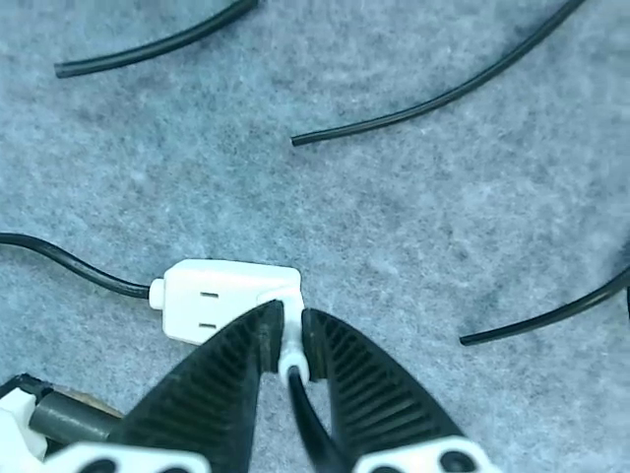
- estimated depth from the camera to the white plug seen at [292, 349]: 12cm
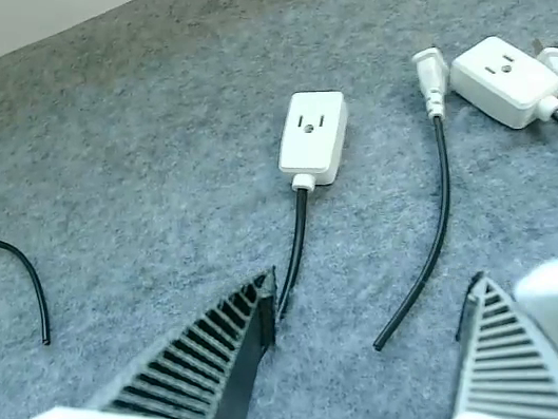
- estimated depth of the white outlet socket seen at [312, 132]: 25cm
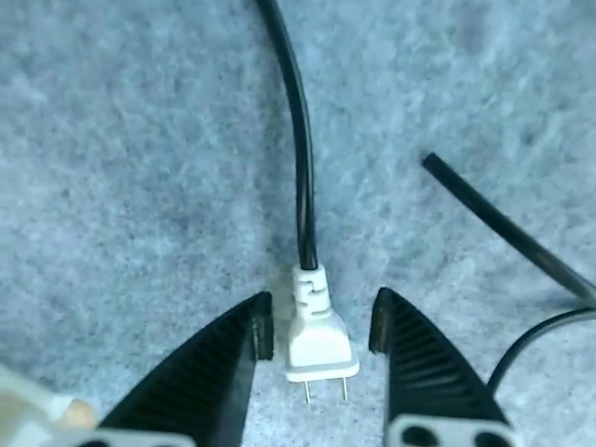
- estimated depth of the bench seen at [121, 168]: 11cm
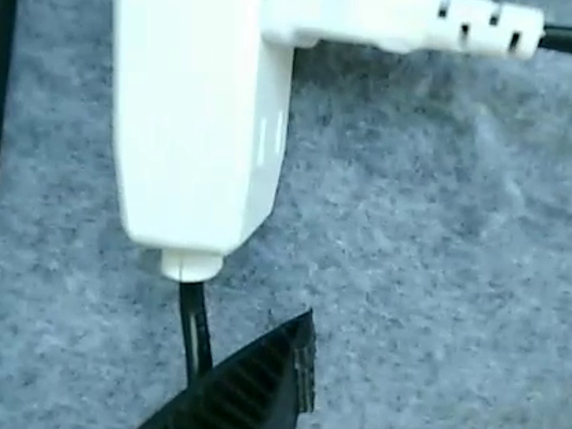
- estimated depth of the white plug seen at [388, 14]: 9cm
